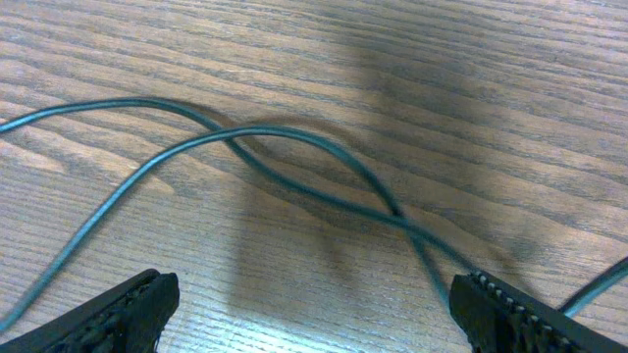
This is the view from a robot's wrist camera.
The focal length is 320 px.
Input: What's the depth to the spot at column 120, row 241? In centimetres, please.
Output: Close to 15.4 centimetres.
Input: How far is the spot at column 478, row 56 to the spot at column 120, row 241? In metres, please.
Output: Roughly 0.201 metres.
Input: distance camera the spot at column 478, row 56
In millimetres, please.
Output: 161 millimetres.
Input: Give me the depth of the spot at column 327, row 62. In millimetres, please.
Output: 165 millimetres, roughly.
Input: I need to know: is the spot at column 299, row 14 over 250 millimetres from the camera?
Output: Nope
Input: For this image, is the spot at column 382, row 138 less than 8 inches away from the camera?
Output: Yep
